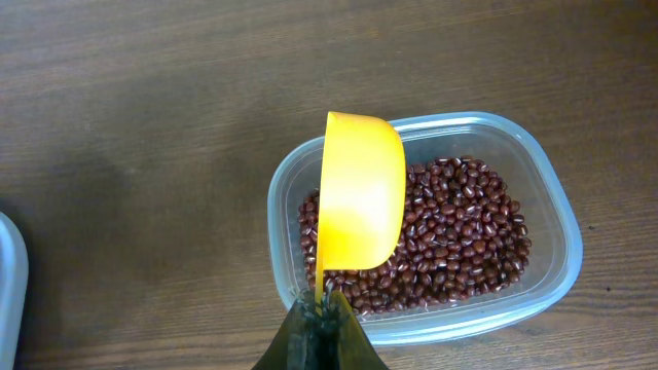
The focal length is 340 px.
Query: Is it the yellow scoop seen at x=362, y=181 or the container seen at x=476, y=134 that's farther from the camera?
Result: Looks like the container.
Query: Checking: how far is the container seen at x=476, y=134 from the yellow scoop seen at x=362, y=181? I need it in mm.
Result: It comes to 127 mm.
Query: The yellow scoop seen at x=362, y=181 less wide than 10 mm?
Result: No
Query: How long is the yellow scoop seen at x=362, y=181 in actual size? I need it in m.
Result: 0.05 m or so.
